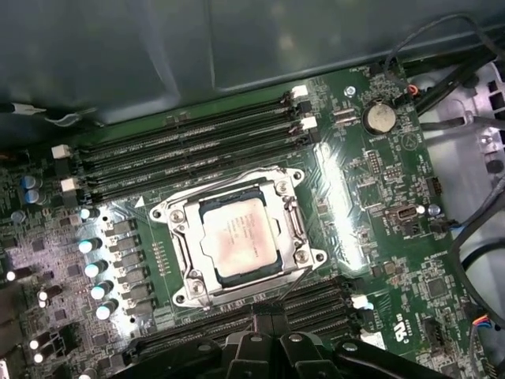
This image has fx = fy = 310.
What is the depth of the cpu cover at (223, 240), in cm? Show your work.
True span: about 8.3 cm
Edge pixels: (176, 255), (301, 218)
Span in pixels = sqrt((301 - 176)^2 + (255 - 218)^2) = 130 px
Depth = focal length * true span / span in pixels = 310 * 8.3 / 130 = 19.8 cm
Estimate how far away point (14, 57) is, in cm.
11.7
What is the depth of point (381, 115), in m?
0.210
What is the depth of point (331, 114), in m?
0.214
